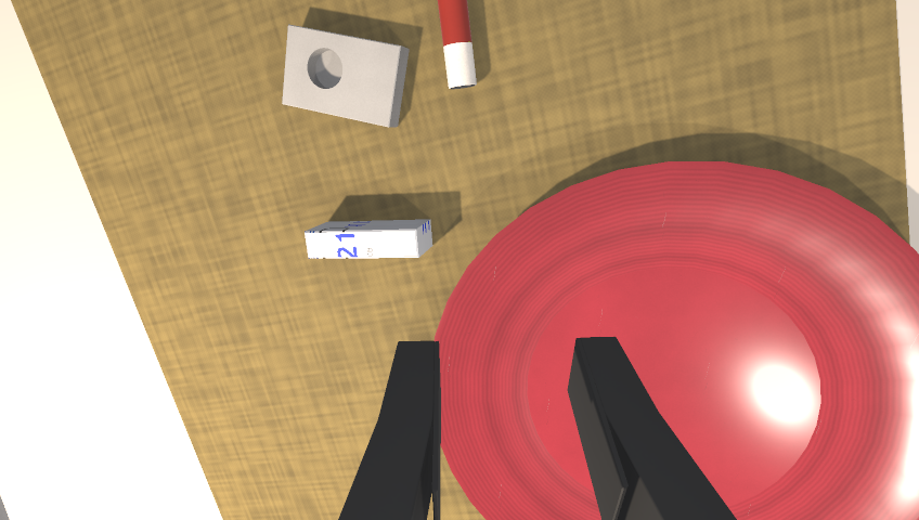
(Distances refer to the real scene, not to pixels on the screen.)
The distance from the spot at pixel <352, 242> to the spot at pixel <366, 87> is 8cm.
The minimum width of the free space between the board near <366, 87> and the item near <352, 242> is 5cm.
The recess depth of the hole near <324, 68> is 1cm.
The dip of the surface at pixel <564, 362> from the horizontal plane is 0°.
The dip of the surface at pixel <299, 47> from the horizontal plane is 0°.
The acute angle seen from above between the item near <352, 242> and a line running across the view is 4°.
